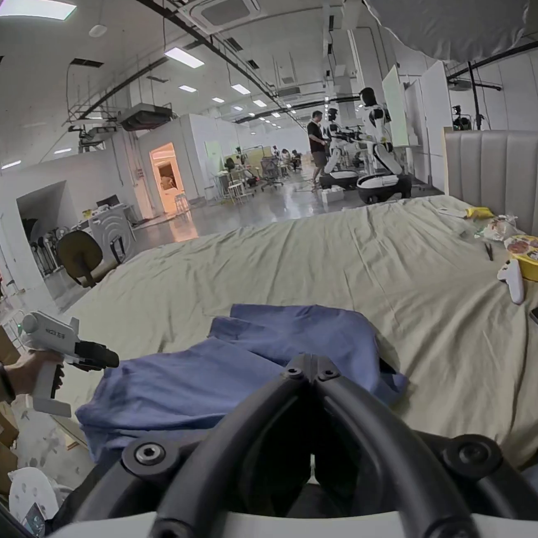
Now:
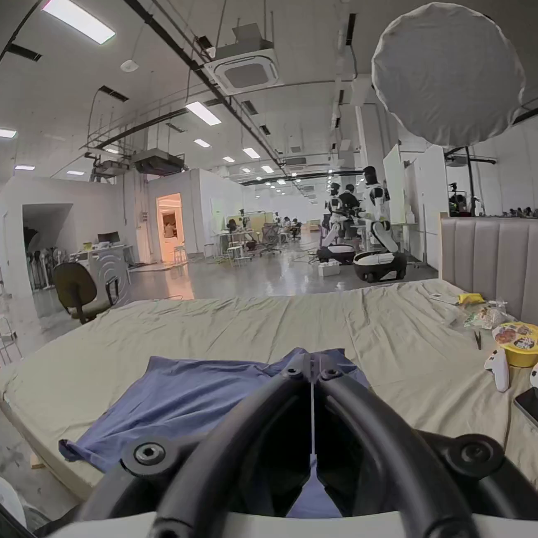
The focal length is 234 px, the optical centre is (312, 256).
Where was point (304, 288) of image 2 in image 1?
[309, 215]
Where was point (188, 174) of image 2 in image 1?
[178, 121]
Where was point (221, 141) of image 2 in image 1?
[207, 82]
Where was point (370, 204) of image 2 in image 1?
[371, 125]
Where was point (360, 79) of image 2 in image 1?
[350, 2]
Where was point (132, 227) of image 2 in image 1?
[129, 186]
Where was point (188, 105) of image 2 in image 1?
[168, 53]
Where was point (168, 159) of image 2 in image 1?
[155, 110]
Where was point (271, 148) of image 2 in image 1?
[261, 81]
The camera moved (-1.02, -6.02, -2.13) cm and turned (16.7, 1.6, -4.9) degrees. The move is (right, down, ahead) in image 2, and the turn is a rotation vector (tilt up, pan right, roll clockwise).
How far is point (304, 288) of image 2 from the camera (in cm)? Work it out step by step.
Match in image 1: (309, 215)
Lens distortion: small
Without the rotation = (309, 215) rotated by (-16.7, -1.6, 4.9) degrees = (303, 283)
Shift in y = 283 − 288 = -5 px, too small to triangulate
Depth by eye ≈ 322.6 cm
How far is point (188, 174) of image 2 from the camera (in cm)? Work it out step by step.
Match in image 1: (178, 121)
Lens distortion: too large to triangulate
Depth by eye ≈ 676.9 cm
